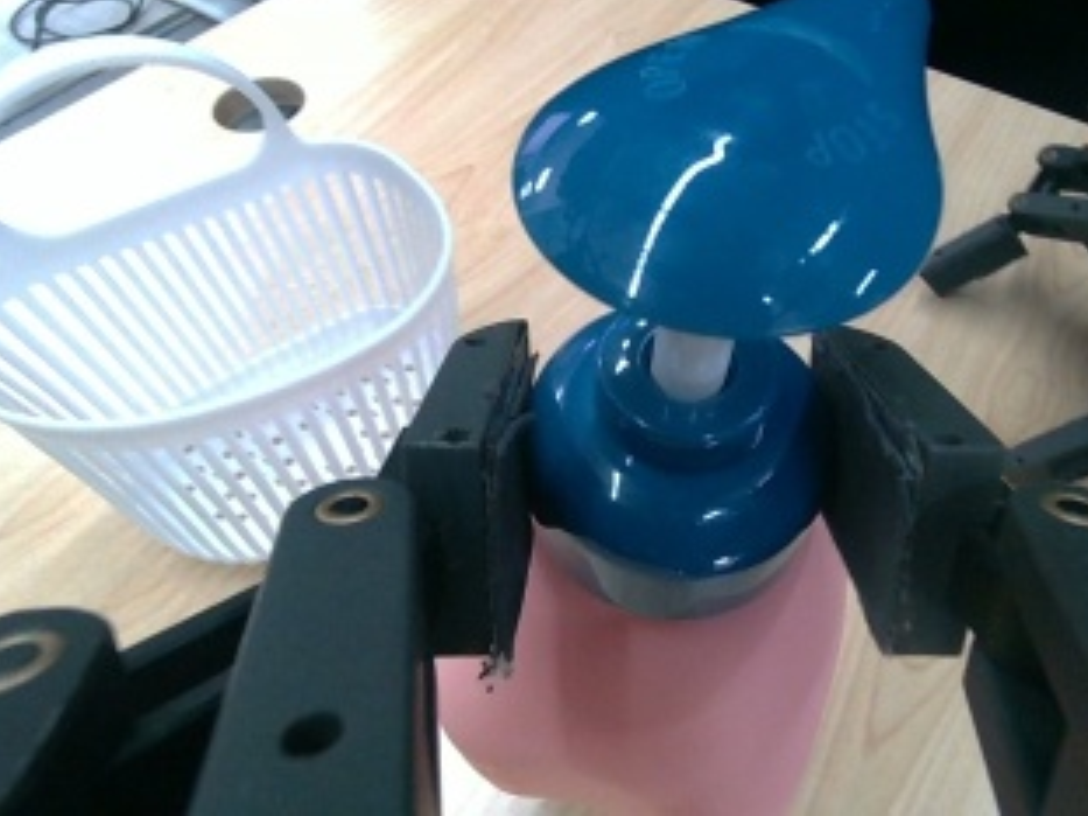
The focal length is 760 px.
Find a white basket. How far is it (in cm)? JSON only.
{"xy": [204, 341], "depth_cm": 28.3}
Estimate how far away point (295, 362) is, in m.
0.31
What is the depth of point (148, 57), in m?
0.21
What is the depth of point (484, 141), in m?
0.40
